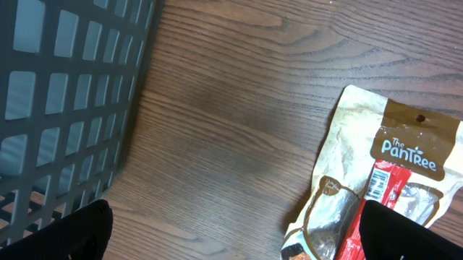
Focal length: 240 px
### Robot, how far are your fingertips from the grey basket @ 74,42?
~13.4 cm

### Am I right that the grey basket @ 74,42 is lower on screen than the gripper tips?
no

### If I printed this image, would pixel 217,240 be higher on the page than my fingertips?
no

